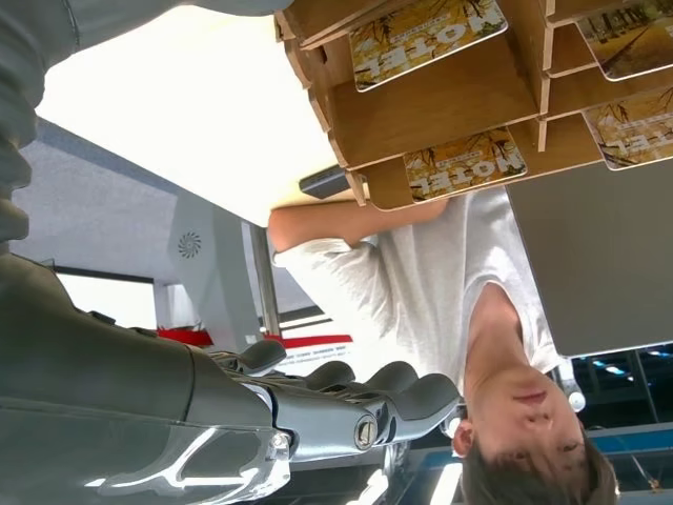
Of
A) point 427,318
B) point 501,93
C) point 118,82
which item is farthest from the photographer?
point 427,318

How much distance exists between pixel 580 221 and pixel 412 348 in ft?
1.164

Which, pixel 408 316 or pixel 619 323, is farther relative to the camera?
pixel 408 316

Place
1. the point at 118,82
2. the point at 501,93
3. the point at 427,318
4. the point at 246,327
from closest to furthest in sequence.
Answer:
1. the point at 501,93
2. the point at 118,82
3. the point at 427,318
4. the point at 246,327

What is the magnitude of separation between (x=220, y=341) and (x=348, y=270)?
0.872 m

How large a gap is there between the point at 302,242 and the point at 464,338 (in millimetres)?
271

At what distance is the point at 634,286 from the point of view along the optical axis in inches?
13.06

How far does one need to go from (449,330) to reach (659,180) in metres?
0.355

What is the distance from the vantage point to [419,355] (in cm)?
65.7

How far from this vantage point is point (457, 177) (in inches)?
8.04

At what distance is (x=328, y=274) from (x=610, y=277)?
0.359 metres

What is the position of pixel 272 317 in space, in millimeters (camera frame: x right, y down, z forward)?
(-257, 263, 1835)

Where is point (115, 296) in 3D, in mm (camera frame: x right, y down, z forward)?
(-1458, 289, 2968)

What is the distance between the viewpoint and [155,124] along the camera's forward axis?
1.202ft

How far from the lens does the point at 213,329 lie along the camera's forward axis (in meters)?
1.390

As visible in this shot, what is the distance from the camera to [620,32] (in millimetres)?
162

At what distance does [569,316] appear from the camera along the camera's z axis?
1.100 ft

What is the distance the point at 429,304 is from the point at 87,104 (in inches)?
19.45

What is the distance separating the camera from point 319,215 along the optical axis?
62.1 cm

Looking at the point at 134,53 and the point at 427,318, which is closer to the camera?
the point at 134,53

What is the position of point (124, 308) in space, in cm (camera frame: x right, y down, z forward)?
(-139.8, 37.2, 297.3)

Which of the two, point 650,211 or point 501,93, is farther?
point 650,211

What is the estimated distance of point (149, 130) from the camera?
373mm
